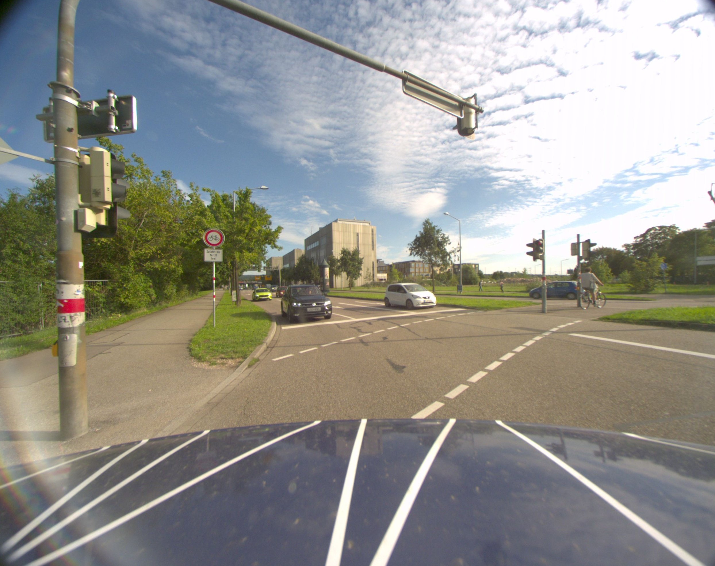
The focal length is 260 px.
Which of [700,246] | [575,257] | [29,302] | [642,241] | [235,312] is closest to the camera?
[29,302]

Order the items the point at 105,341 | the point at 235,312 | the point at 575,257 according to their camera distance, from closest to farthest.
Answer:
the point at 105,341 < the point at 575,257 < the point at 235,312

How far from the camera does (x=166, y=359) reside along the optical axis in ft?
20.3

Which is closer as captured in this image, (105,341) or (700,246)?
(105,341)

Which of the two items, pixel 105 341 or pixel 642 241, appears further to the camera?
pixel 642 241

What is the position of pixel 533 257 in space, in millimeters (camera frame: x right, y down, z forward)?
(7565, -1080, 11020)

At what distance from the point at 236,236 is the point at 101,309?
7.32 meters

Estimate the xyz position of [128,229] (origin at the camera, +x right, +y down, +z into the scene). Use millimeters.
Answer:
(-10603, -2491, 12540)

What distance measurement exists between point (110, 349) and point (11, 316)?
5282 millimetres

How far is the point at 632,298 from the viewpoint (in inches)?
767

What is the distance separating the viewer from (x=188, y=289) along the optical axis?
109 feet

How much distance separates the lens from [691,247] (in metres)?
54.9

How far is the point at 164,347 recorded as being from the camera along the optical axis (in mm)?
7333

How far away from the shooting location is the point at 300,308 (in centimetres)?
1121

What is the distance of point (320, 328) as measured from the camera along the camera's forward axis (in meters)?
10.2

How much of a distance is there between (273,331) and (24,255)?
31.1 ft

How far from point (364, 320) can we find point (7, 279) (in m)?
11.9

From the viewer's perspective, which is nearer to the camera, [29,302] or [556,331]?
[556,331]

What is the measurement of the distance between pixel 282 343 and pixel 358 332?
264 cm

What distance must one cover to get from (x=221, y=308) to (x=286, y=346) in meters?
14.1

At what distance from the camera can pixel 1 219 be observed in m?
8.56

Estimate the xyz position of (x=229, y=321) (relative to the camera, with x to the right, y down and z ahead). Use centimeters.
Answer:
(-588, 175, 1222)

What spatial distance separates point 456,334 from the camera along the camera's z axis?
7.95 metres
